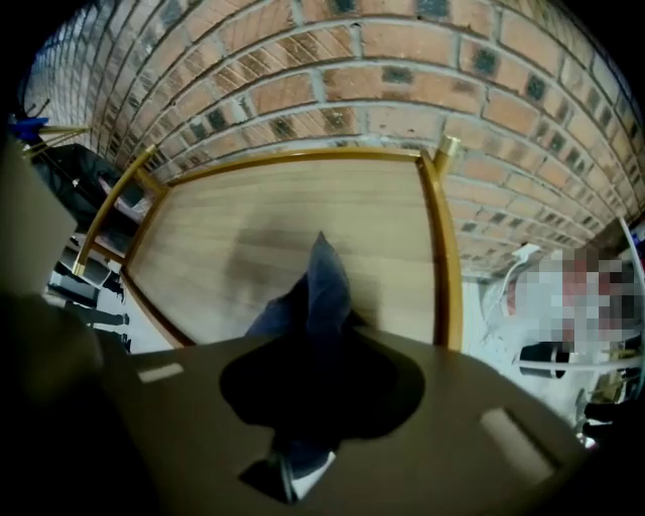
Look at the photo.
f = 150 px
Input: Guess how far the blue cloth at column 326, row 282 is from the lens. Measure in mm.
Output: About 100 mm.
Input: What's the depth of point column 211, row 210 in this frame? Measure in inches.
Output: About 8.4 in.
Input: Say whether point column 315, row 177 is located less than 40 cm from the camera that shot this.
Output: Yes.
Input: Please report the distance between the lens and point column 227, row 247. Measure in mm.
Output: About 169 mm.
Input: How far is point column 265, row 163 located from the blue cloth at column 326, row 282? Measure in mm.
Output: About 238 mm.
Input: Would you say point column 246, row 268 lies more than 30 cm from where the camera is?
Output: No.
